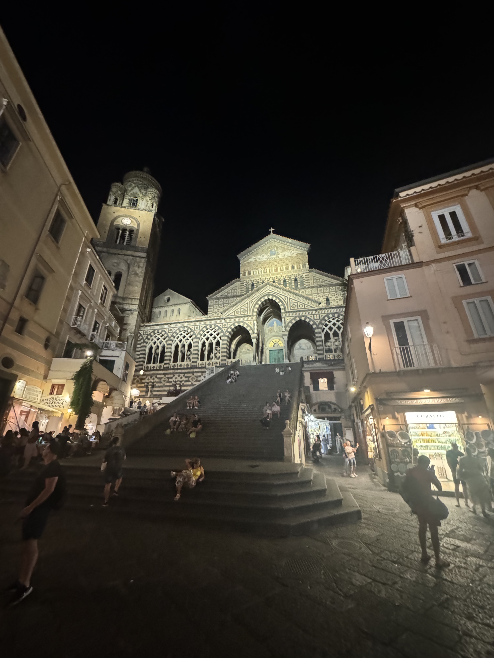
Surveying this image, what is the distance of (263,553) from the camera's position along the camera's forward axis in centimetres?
449

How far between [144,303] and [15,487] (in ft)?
90.0

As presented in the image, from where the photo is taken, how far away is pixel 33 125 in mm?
14047

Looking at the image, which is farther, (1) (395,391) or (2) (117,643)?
(1) (395,391)

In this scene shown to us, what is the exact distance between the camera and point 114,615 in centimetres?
289

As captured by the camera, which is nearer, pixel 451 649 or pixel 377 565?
pixel 451 649

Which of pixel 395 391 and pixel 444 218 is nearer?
pixel 395 391

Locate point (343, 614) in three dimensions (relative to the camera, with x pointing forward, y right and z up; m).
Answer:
(2.99, 1.06, -3.13)

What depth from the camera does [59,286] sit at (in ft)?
54.9

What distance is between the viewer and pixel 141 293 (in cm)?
3170

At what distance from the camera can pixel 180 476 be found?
6.73 m

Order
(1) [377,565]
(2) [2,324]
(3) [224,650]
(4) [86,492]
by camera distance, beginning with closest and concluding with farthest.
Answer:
(3) [224,650] < (1) [377,565] < (4) [86,492] < (2) [2,324]

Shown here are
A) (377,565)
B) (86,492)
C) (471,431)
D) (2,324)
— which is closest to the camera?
(377,565)

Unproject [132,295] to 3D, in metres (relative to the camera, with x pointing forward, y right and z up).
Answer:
(31.11, -13.05, 3.81)

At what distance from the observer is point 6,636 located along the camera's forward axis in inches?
99.9

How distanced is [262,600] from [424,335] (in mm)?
11361

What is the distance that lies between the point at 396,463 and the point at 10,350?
17227mm

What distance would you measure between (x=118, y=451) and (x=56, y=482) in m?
3.58

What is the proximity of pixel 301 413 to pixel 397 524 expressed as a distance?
1068 centimetres

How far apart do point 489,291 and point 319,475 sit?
33.8 feet

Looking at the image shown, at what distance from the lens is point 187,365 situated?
27.8 meters

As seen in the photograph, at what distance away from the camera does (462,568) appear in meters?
4.18

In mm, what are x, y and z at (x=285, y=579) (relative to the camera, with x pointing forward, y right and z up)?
(3711, 521, -3408)
